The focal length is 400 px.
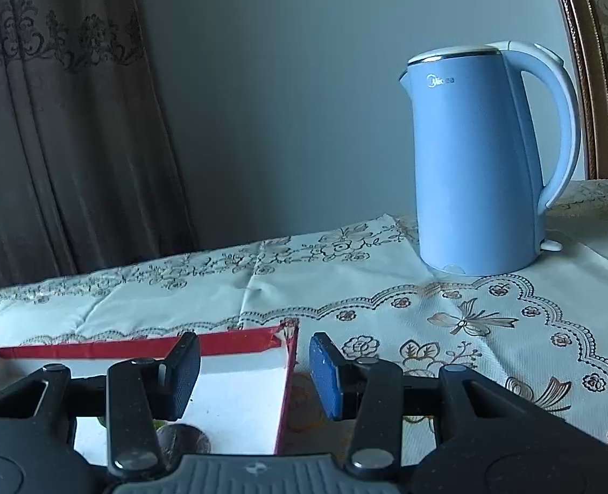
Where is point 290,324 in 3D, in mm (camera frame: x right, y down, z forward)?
(-10, 57, 293)

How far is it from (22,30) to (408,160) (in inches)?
43.22

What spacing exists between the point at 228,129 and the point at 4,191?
687mm

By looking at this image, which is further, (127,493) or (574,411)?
(574,411)

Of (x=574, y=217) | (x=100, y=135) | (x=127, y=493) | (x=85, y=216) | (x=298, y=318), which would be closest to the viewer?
(x=127, y=493)

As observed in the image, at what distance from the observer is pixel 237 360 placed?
296mm

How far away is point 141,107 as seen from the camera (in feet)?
3.970

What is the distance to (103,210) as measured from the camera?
3.521 ft

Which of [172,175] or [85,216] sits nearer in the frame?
[85,216]

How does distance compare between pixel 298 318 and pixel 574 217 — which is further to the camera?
pixel 574 217

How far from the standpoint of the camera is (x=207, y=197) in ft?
4.292

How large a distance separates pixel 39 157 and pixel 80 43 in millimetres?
438

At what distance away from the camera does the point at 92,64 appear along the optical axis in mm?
1029

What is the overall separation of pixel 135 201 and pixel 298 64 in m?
0.657

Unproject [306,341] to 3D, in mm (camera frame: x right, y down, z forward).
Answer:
(3, 80, 335)

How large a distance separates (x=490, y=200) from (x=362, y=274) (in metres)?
0.160

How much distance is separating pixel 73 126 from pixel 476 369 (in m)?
1.093

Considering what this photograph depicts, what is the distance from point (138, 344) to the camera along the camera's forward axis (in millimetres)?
304

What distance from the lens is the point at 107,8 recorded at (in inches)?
41.11

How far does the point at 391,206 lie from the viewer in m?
1.114

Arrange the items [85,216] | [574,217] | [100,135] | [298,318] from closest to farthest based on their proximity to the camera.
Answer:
1. [298,318]
2. [574,217]
3. [85,216]
4. [100,135]

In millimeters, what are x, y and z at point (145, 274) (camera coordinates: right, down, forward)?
(-237, 42, 569)

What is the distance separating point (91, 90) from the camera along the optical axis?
104.5 centimetres
